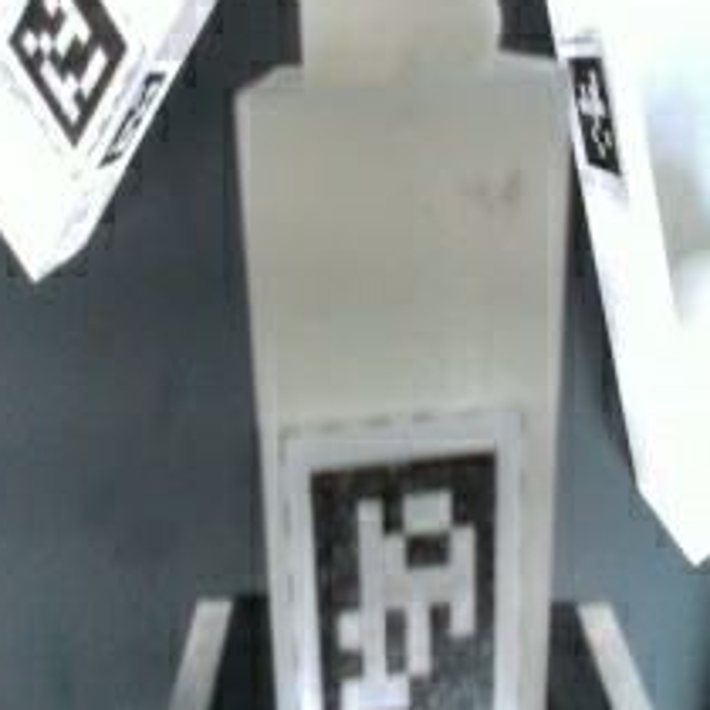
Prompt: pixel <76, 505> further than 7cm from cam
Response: Yes

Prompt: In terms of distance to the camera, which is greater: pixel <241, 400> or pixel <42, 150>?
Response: Pixel <241, 400>

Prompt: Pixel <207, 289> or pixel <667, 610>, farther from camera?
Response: Pixel <667, 610>

